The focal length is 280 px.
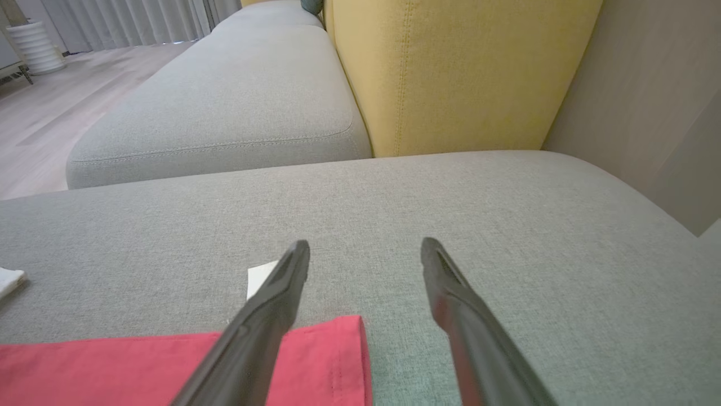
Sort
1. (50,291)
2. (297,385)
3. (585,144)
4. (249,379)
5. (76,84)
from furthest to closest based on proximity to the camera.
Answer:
(76,84), (585,144), (50,291), (297,385), (249,379)

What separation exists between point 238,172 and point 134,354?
0.240 m

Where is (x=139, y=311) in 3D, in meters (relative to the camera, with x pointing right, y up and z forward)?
(-0.153, -0.060, 0.187)

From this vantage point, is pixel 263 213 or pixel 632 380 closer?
pixel 632 380

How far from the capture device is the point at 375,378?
0.158m

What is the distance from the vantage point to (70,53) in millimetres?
2777

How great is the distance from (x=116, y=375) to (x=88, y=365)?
2.2cm

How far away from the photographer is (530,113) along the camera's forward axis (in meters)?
0.445

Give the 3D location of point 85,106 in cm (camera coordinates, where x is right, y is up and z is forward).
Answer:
(-163.9, 70.8, 157.5)

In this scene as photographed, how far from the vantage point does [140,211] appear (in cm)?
27.6

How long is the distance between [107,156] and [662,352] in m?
0.714

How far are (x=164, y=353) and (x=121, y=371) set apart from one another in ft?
0.079

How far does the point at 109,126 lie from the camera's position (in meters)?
0.489

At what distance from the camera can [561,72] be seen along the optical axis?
1.341 ft

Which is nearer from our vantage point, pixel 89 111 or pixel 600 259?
pixel 600 259

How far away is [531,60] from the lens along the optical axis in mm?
385

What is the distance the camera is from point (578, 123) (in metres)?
0.442

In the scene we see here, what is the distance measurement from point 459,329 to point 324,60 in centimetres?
89.2

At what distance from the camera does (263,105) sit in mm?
523

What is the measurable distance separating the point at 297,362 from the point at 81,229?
10.37 inches

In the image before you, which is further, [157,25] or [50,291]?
[157,25]

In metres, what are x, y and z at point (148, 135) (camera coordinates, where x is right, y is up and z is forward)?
(-0.366, 0.156, 0.470)

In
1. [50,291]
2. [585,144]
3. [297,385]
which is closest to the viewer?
[297,385]
